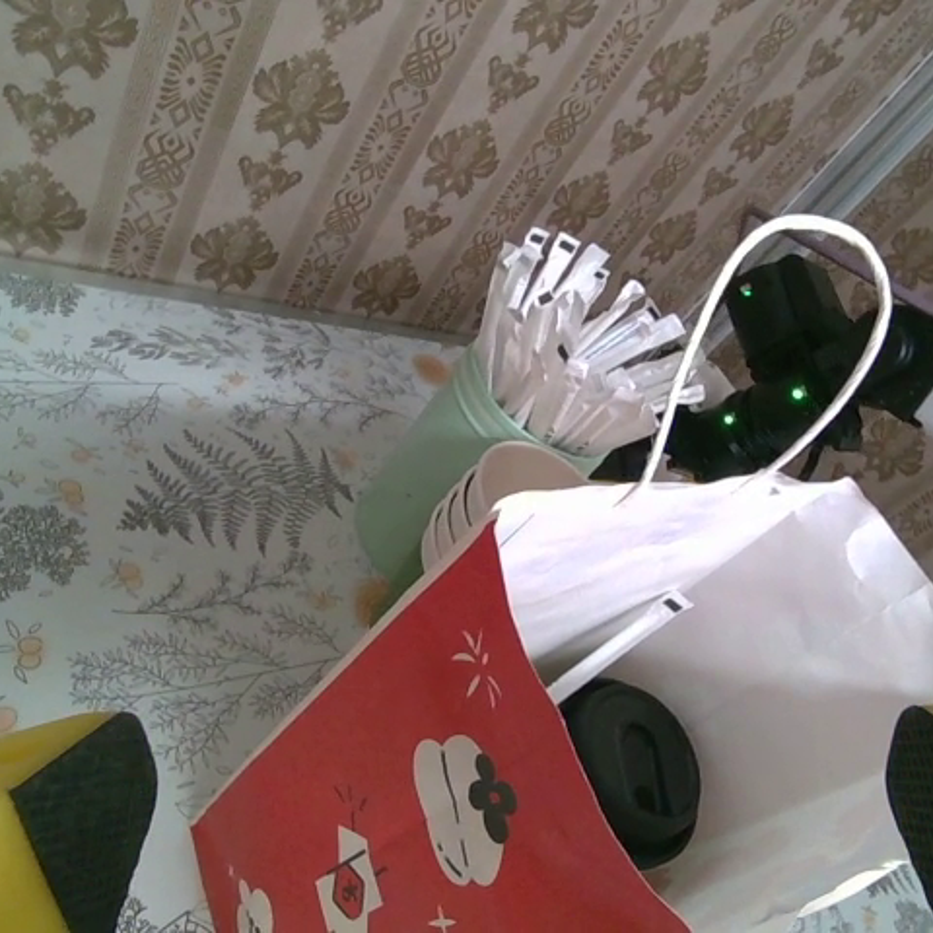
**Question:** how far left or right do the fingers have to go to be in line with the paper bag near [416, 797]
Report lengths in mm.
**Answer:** Best guess: 28 mm left.

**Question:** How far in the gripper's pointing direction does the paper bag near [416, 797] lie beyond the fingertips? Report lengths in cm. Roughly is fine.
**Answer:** 9 cm ahead.

